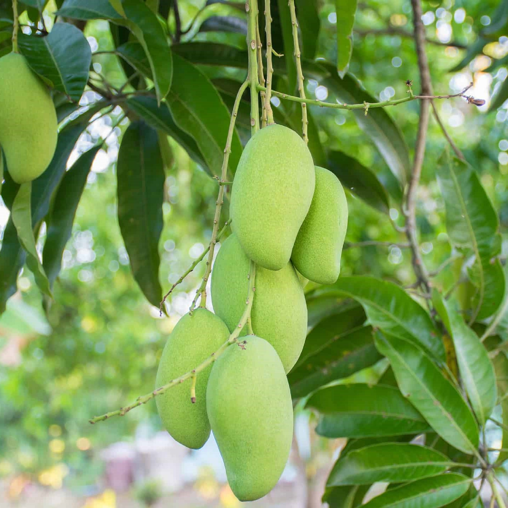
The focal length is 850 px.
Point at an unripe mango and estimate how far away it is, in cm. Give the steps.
Pixel: (250, 416)
Edges: (247, 335), (256, 498)
Apparent size = √((256 - 247)² + (498 - 335)²) = 163 px
Physical size ≈ 11.7 cm
Depth = focal length · physical size / apparent size = 850 · 11.7 / 163 = 61.0 cm
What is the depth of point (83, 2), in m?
0.936
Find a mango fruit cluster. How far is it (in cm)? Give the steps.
Pixel: (259, 360)
Edges: (234, 492), (297, 137)
Apparent size = √((297 - 234)² + (492 - 137)²) = 361 px
Physical size ≈ 27.3 cm
Depth = focal length · physical size / apparent size = 850 · 27.3 / 361 = 64.3 cm
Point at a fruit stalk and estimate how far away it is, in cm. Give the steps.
Pixel: (220, 200)
Edges: (191, 310), (242, 82)
Apparent size = √((242 - 191)² + (310 - 82)²) = 234 px
Physical size ≈ 19.0 cm
Depth = focal length · physical size / apparent size = 850 · 19.0 / 234 = 69.0 cm
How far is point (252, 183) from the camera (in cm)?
63.1
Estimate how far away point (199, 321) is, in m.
0.663
